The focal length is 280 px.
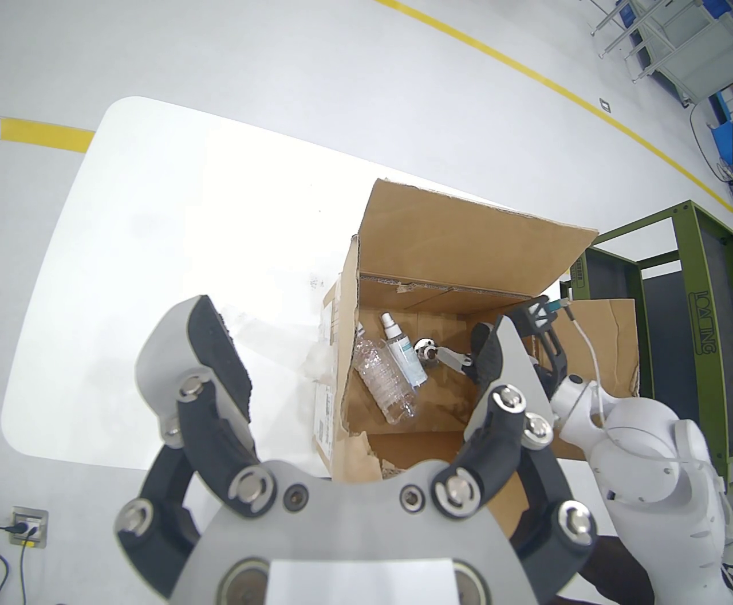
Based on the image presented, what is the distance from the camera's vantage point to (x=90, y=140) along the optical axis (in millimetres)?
942

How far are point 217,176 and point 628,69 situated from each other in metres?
4.244

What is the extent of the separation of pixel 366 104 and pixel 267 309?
1.351 meters

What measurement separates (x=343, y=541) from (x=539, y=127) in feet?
7.876

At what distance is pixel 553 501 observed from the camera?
0.068 meters

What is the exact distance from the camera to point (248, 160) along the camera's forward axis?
48.5cm

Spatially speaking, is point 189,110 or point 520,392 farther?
point 189,110

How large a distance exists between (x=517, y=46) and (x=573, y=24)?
118.7 centimetres

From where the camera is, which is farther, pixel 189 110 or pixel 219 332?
pixel 189 110

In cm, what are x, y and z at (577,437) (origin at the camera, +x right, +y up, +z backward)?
(25.2, -15.1, -29.6)

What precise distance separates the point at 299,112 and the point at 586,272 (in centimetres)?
134.3

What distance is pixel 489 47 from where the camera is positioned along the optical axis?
1724 mm

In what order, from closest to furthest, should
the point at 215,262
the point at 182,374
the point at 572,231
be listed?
the point at 182,374 → the point at 572,231 → the point at 215,262

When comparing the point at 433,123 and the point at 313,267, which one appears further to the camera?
the point at 433,123

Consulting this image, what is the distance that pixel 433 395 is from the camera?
1.654ft

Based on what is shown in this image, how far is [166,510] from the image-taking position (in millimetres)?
68

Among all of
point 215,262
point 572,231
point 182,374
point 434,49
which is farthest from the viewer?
point 434,49

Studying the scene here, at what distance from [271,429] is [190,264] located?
29.3 centimetres

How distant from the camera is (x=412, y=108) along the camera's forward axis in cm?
141.8

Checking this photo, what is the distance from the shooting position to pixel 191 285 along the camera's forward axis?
425 millimetres

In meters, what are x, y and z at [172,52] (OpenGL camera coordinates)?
(-0.797, 1.088, -1.078)

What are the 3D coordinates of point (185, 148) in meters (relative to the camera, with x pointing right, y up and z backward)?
(-0.296, 0.272, -0.456)

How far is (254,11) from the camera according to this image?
1.231m
